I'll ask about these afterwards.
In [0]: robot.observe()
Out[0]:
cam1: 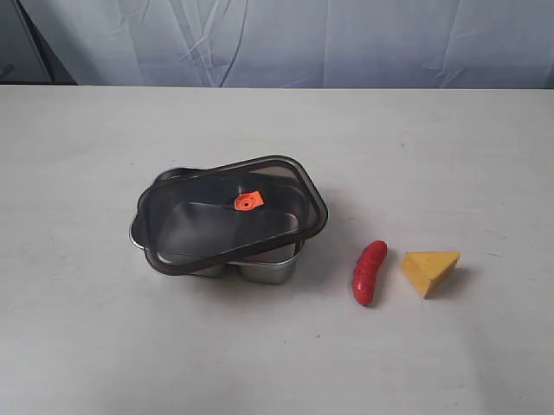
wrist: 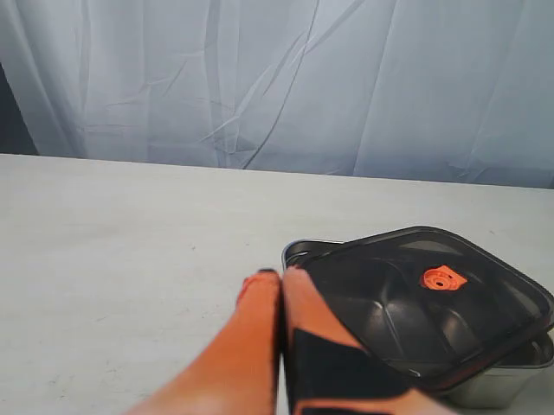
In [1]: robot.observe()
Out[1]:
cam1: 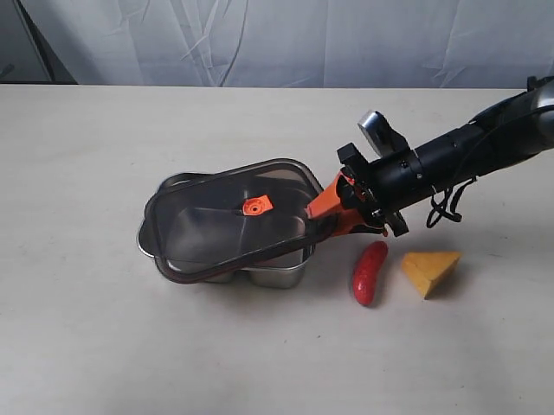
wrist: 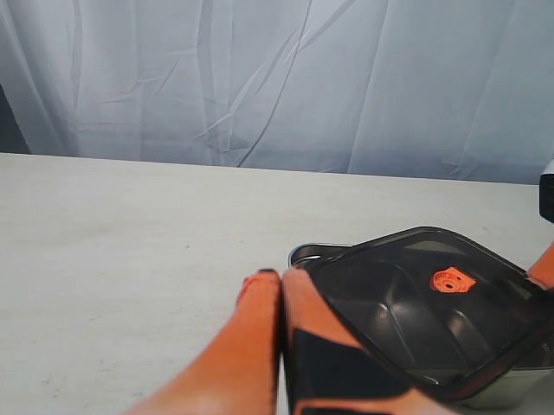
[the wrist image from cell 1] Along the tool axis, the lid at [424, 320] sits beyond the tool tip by nine inches.
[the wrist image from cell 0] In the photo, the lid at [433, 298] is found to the right of the gripper.
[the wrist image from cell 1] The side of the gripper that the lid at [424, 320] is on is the right.
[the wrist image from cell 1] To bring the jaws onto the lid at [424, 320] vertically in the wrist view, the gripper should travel seven inches down.
